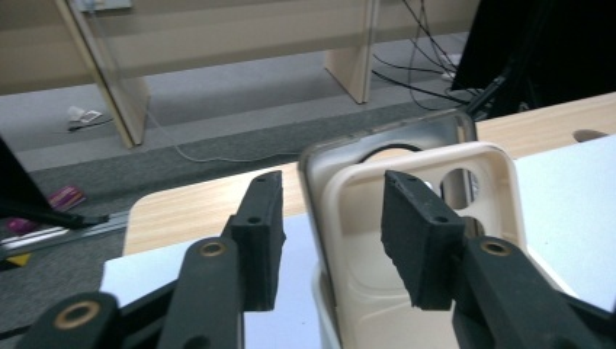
### Point [602, 188] nearer to the lens than point [350, 269]?
no

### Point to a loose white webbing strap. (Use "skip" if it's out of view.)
skip

### Point to the cream phone case. (Use "skip" if it's out of view.)
[365, 252]

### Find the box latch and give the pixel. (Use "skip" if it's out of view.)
skip

### Work out how far point [397, 47] is from point [337, 112]. (in cm)
89.8 centimeters

